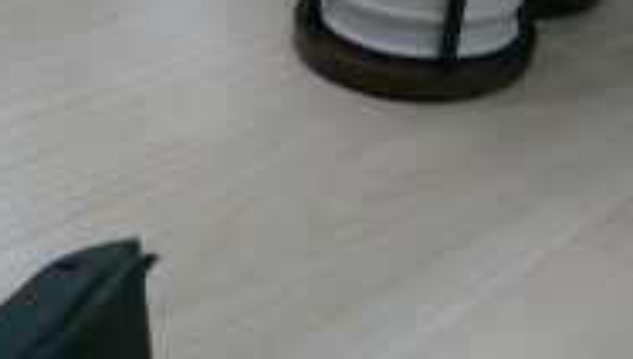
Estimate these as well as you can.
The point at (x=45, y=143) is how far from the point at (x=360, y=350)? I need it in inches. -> 5.5in
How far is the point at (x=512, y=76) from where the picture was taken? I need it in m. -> 0.301m
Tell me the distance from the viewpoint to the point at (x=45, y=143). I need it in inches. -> 10.4in
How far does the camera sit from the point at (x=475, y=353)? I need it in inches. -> 7.4in
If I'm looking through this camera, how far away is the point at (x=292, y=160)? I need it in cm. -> 25.8cm
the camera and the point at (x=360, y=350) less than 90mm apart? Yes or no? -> No
